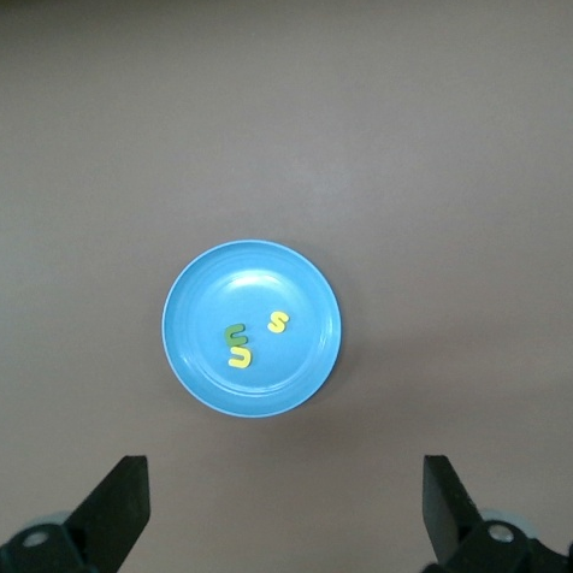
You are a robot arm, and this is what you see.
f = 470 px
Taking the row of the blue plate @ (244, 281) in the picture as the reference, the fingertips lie below it.
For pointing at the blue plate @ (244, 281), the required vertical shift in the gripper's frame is up.
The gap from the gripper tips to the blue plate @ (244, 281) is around 380 mm.
